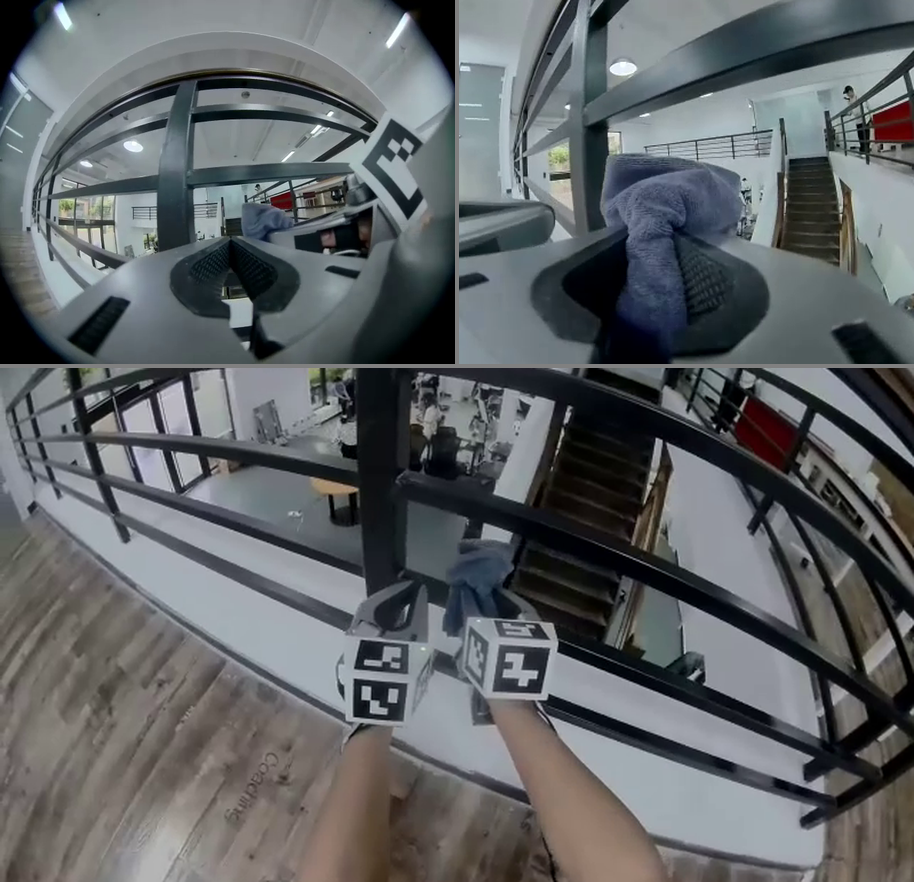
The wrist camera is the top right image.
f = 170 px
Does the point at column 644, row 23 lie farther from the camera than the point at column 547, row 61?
yes

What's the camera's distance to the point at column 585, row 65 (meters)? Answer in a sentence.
The distance between the lens and the point at column 585, row 65 is 0.18 metres.

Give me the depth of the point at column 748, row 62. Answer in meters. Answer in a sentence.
From the viewpoint of this photo, the point at column 748, row 62 is 0.14 metres away.

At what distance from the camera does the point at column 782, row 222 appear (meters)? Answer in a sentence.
Measured from the camera, the point at column 782, row 222 is 3.85 metres away.

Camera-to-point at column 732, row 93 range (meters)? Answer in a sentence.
The camera is separated from the point at column 732, row 93 by 6.04 metres.

